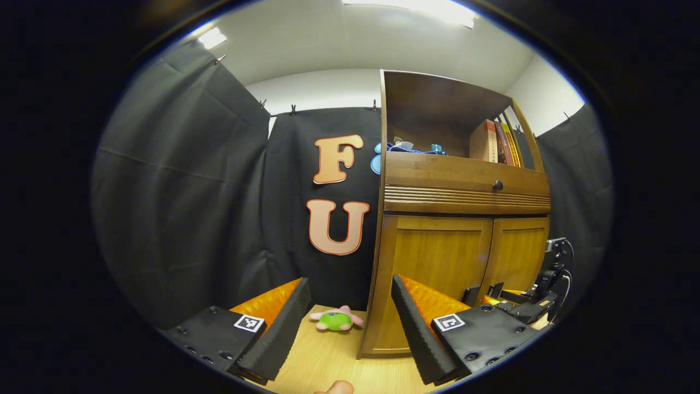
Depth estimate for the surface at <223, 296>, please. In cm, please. Roughly 51.0 centimeters.
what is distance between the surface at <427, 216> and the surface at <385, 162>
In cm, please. Best guess: 16.4 centimeters.
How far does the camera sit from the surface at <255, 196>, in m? Around 0.812 meters.
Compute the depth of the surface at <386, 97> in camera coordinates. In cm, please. About 65.3 centimeters from the camera.
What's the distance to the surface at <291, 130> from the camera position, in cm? 102.5 centimeters, roughly.
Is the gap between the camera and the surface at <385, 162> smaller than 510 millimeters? yes
